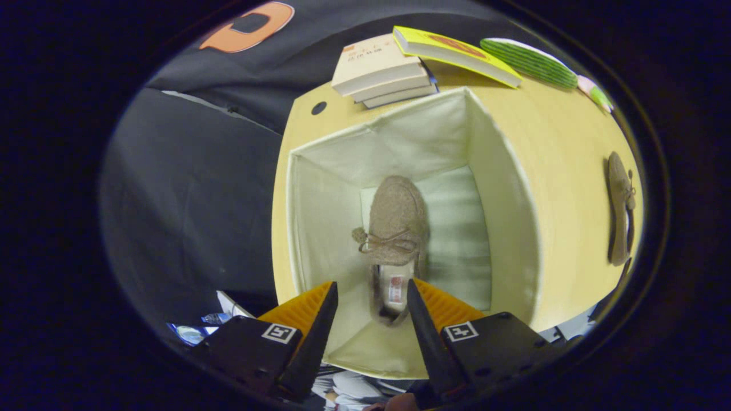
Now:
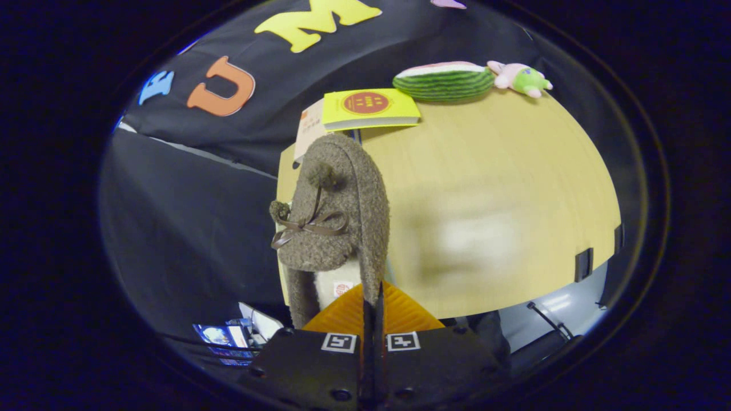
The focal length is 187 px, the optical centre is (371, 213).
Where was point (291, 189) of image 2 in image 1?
[305, 141]
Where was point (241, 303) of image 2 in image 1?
[219, 293]
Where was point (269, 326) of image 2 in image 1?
hidden
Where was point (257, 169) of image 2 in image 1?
[254, 120]
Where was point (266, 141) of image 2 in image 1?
[275, 85]
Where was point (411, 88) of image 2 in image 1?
[511, 53]
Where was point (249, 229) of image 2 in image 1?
[236, 197]
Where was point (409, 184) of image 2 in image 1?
[522, 157]
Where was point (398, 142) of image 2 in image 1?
[494, 101]
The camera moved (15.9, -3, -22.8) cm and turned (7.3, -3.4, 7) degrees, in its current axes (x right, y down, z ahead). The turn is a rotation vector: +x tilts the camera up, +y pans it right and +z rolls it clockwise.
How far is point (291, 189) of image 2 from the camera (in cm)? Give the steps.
In image 1: (305, 141)
Lens distortion: too large to triangulate
Depth: about 68.9 cm
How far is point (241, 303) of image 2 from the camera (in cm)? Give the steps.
In image 1: (219, 293)
Lens distortion: too large to triangulate
Depth: about 74.0 cm
